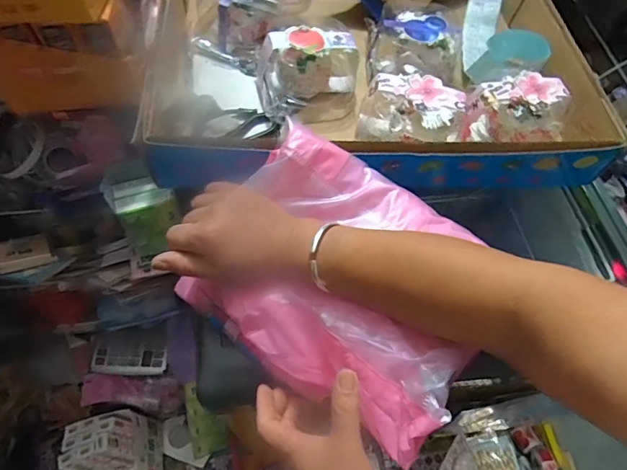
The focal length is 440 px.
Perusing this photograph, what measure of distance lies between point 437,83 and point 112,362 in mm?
703

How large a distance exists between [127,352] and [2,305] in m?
0.21

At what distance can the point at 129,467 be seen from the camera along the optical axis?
0.87 meters

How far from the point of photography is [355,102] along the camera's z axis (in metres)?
0.59

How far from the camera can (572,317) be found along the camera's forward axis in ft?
0.81

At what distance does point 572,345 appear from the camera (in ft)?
0.79

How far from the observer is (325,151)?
41.8 centimetres

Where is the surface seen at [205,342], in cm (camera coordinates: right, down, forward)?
(-10.5, 10.5, 43.2)

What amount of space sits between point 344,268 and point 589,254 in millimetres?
447

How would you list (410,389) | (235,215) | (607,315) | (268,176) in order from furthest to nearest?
(268,176) > (235,215) > (410,389) > (607,315)

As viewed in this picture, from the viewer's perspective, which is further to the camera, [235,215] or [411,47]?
[411,47]

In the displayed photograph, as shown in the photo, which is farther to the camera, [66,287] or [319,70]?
[66,287]

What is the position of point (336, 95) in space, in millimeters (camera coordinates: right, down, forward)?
(31, -187, 592)

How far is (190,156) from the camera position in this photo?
1.560 feet

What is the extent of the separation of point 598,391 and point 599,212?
46.2cm

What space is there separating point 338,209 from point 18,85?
35.2cm

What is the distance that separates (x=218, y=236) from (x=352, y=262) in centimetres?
11.5

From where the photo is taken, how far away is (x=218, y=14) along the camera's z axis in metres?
0.59

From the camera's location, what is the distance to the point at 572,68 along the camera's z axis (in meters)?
0.57

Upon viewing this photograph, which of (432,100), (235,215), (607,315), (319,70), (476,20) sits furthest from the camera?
(476,20)

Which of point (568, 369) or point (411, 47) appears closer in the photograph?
point (568, 369)

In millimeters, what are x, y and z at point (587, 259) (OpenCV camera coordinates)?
(383, 35, 618)

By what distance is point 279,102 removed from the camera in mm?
556
